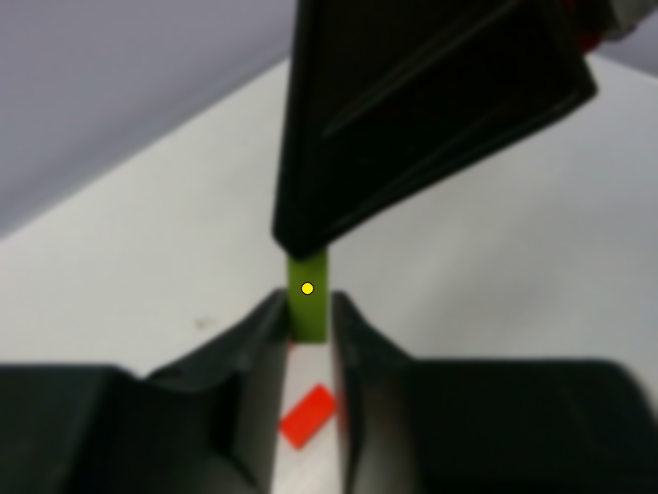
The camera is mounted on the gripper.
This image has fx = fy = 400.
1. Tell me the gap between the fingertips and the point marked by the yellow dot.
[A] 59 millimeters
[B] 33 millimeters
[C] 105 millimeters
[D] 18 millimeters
[D] 18 millimeters
